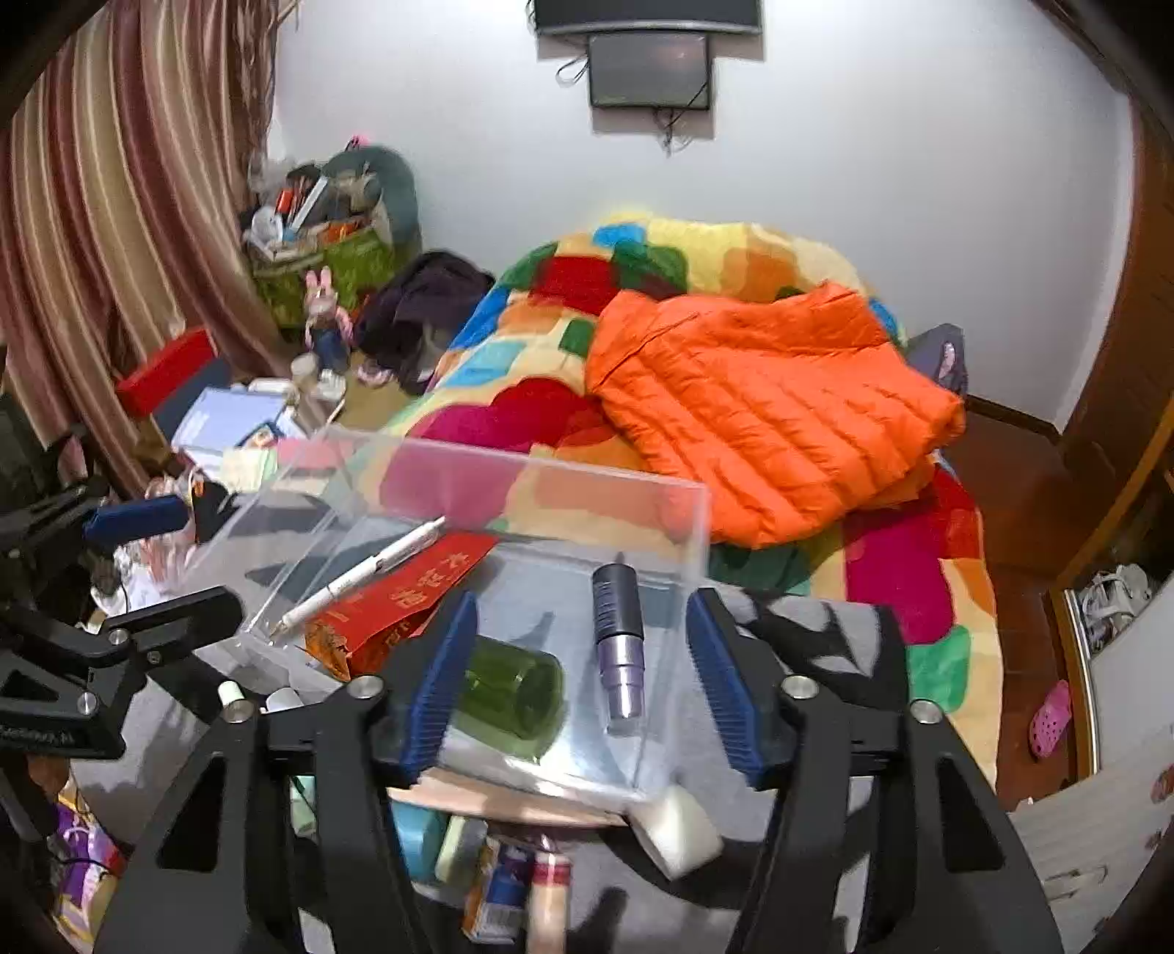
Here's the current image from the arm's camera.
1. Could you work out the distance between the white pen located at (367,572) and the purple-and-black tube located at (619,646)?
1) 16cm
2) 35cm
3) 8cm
1) 16cm
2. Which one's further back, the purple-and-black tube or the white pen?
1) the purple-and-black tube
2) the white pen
2) the white pen
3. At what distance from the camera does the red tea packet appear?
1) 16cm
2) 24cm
2) 24cm
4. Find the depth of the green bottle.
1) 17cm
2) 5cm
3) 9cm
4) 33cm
1) 17cm
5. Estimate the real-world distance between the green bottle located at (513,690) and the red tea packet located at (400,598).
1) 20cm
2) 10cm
2) 10cm
